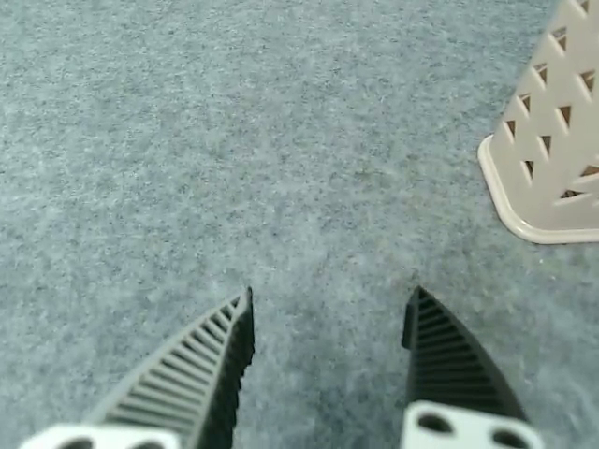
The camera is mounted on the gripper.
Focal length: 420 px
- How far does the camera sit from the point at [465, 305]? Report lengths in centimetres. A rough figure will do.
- 17 centimetres
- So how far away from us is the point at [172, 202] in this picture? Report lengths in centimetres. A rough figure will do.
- 20 centimetres
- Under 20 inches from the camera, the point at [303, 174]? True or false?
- true
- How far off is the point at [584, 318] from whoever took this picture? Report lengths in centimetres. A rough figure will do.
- 17 centimetres
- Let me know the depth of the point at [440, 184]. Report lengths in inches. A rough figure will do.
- 8 inches
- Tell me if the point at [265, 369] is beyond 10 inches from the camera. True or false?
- false
